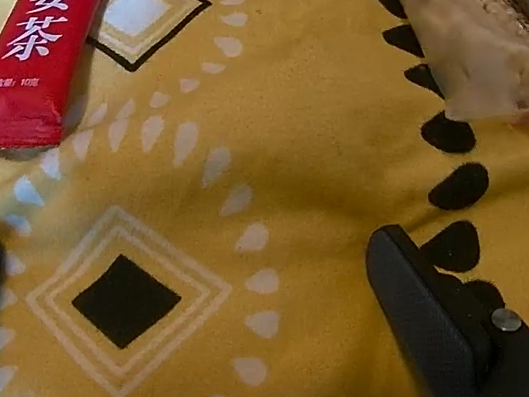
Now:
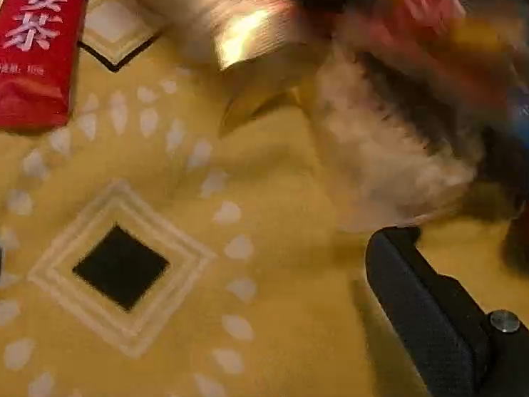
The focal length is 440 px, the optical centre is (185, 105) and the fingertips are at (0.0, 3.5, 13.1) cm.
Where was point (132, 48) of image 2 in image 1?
[154, 41]
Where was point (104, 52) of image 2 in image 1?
[121, 49]
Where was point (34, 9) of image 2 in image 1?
[40, 11]
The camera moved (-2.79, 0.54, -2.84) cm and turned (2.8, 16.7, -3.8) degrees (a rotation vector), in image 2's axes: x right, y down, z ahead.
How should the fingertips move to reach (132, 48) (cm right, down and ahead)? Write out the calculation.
Match in image 1: (154, 41)
Lens distortion: small
Without the rotation = (154, 41) rotated by (-2.8, -16.7, 3.8) degrees = (23, 53)
Parallax in x = 23 - 132 = -109 px
Pixels from centre = 23 - 185 = -162 px
Depth = (focal length * move right - pixels from centre * move ahead) / parallax = (440 * (-2.79) - (-162) * (-2.84)) / (-109) = (-1227.6 - 460.08) / (-109) = -1687.68 / (-109) = 15.5 cm
Right of the camera = (x - centre x) * depth / focal length = (132 - 185) * 15.5 / 440 = -1.9 cm
Down from the camera = (y - centre y) * depth / focal length = (48 - 105) * 15.5 / 440 = -2.0 cm
Offset = (right, down, depth) - fingertips = (-1.9, -2.0, 15.5) - (0.0, 3.5, 13.1) = (-1.9, -5.5, 2.4) cm
Is that point where the fingertips would close? no
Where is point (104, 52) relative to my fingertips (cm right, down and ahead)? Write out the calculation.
Match in image 1: (121, 49)
Lens distortion: small
Without the rotation = (121, 49) rotated by (-2.8, -16.7, 3.8) degrees = (-15, 58)
Parallax in x = -15 - 104 = -119 px
Pixels from centre = -15 - 185 = -200 px
Depth = (focal length * move right - pixels from centre * move ahead) / parallax = (440 * (-2.79) - (-200) * (-2.84)) / (-119) = (-1227.6 - 568) / (-119) = -1795.6 / (-119) = 15.1 cm
Right of the camera = (x - centre x) * depth / focal length = (104 - 185) * 15.1 / 440 = -2.8 cm
Down from the camera = (y - centre y) * depth / focal length = (52 - 105) * 15.1 / 440 = -1.8 cm
Offset = (right, down, depth) - fingertips = (-2.8, -1.8, 15.1) - (0.0, 3.5, 13.1) = (-2.8, -5.3, 2.0) cm
Is that point where the fingertips would close? no
